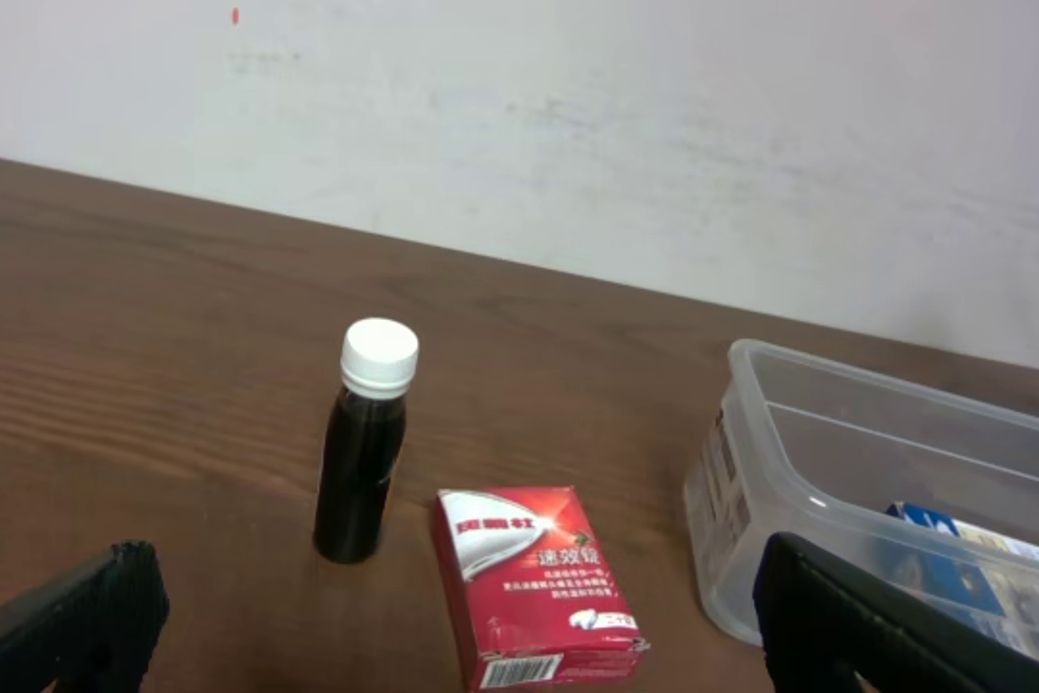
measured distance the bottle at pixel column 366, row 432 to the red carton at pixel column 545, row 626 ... 10.4 cm
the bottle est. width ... 3.0 cm
